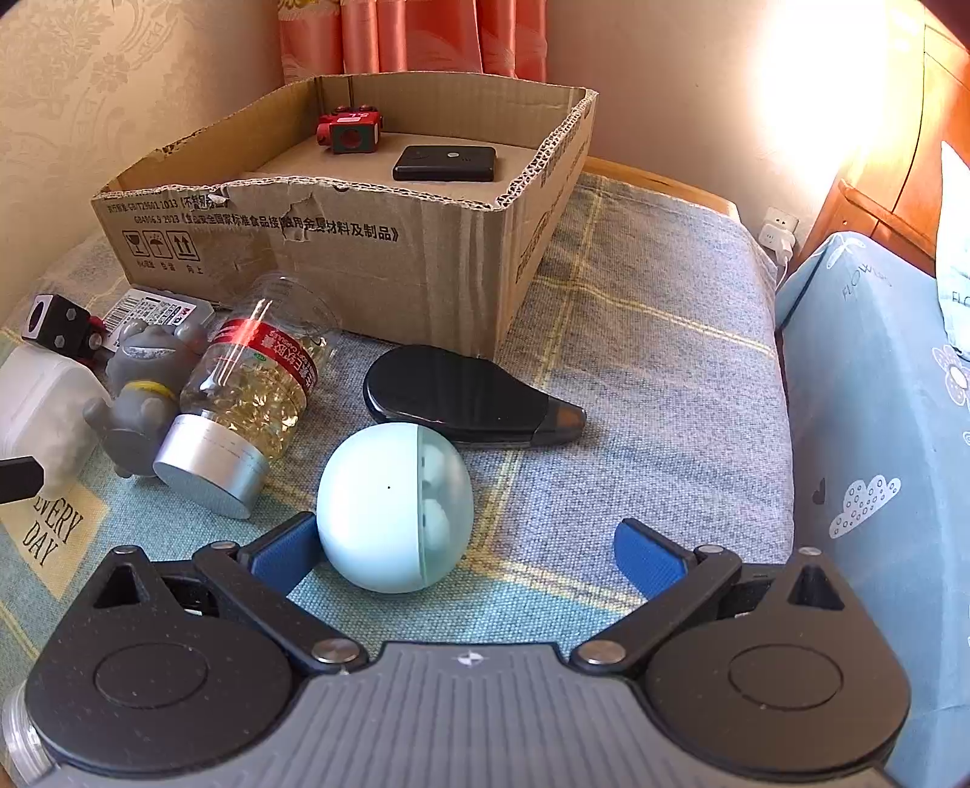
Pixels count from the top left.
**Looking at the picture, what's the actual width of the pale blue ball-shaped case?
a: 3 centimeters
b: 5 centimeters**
b

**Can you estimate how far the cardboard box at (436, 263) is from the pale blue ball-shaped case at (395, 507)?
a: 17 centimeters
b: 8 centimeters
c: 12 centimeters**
b

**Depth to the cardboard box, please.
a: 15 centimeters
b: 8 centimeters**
a

